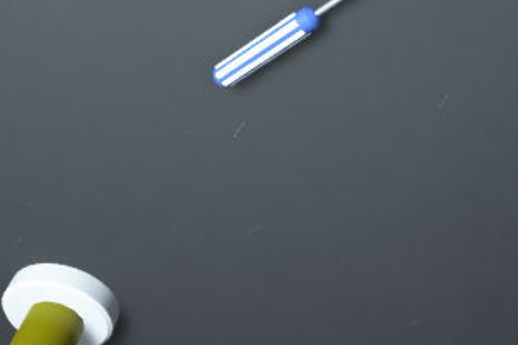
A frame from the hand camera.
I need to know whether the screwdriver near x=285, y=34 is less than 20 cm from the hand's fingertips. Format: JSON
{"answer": false}
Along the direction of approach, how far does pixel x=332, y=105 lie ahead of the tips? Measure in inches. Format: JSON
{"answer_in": 10.6}
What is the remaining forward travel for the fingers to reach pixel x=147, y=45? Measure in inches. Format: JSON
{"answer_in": 11.0}
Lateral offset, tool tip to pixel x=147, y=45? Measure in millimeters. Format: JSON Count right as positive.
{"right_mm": -112}
